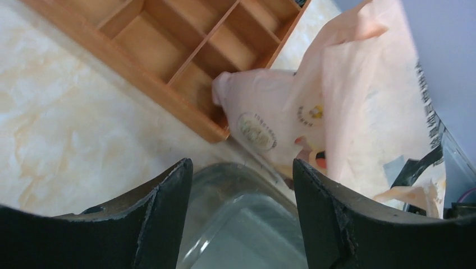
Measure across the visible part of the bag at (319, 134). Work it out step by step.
Actual size ≈ 16.6 cm
Edge pixels: (258, 154), (430, 100)
Size in the image = √((430 − 258)² + (154 − 100)²) = 180 px
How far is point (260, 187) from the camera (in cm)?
22.8
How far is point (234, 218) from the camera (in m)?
0.32
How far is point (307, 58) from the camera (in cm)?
18.9
